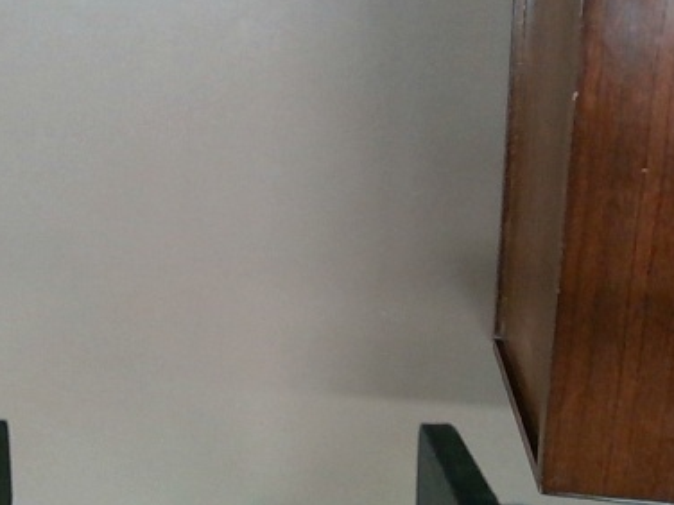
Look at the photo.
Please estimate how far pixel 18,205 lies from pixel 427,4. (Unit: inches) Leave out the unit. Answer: 16.1
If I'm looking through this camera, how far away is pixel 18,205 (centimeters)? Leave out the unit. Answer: 62.5
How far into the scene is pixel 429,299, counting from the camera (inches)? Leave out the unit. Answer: 24.4
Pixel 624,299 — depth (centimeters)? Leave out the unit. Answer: 39.0
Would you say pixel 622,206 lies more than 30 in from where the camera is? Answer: No.
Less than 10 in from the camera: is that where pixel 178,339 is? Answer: No.
